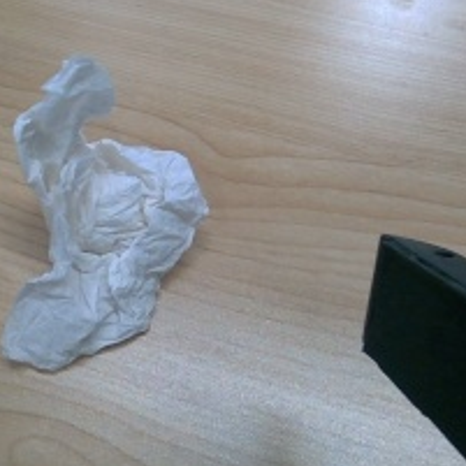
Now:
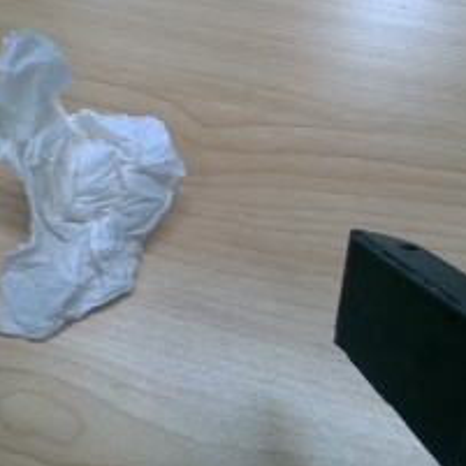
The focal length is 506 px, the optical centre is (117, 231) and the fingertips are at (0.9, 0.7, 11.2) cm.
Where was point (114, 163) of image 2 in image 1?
[138, 196]
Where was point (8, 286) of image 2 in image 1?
[22, 312]
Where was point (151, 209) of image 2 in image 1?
[173, 247]
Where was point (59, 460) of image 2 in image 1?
out of view
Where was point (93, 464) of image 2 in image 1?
out of view
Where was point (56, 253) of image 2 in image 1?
[75, 286]
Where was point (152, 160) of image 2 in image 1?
[176, 197]
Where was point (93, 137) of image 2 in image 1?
[114, 168]
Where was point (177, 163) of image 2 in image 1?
[200, 200]
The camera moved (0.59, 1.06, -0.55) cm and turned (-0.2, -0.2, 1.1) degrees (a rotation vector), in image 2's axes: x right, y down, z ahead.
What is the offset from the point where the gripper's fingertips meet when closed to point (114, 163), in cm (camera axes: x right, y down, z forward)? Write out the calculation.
Same point in image 1: (138, 196)
Lens distortion: small
Without the rotation = (138, 196) rotated by (0.2, 0.2, -1.1) degrees = (139, 194)
Parallax in y = 194 - 163 = 31 px
Pixels from centre = 194 - 231 = -37 px
Depth = (focal length * move down - pixels from centre * move ahead) / parallax = (506 * 1.06 - (-37) * (-0.55)) / 31 = (536.36 - 20.35) / 31 = 516.01 / 31 = 16.6 cm
Right of the camera = (x - centre x) * depth / focal length = (114 - 117) * 16.6 / 506 = -0.1 cm
Down from the camera = (y - centre y) * depth / focal length = (163 - 231) * 16.6 / 506 = -2.2 cm
From the fingertips = (right, down, depth) - fingertips = (-0.1, -2.2, 16.6) - (0.9, 0.7, 11.2) = (-1.0, -2.9, 5.4) cm
Would the fingertips close on that exact spot? no
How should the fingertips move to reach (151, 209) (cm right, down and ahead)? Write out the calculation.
Same point in image 1: (173, 247)
Lens distortion: small
Without the rotation = (173, 247) rotated by (0.2, 0.2, -1.1) degrees = (175, 244)
Parallax in y = 244 - 209 = 35 px
Pixels from centre = 244 - 231 = 13 px
Depth = (focal length * move down - pixels from centre * move ahead) / parallax = (506 * 1.06 - 13 * (-0.55)) / 35 = (536.36 - (-7.15)) / 35 = 543.51 / 35 = 15.5 cm
Right of the camera = (x - centre x) * depth / focal length = (151 - 117) * 15.5 / 506 = 1.0 cm
Down from the camera = (y - centre y) * depth / focal length = (209 - 231) * 15.5 / 506 = -0.7 cm
From the fingertips = (right, down, depth) - fingertips = (1.0, -0.7, 15.5) - (0.9, 0.7, 11.2) = (0.1, -1.4, 4.3) cm
Would the fingertips close on that exact spot? no
